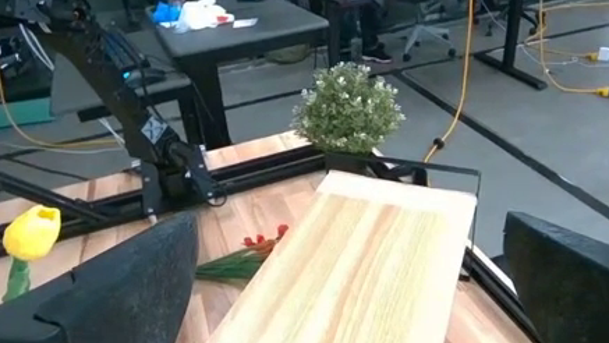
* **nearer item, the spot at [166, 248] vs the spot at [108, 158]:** the spot at [166, 248]
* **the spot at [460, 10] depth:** 3.83 metres
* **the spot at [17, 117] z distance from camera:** 3.04 metres
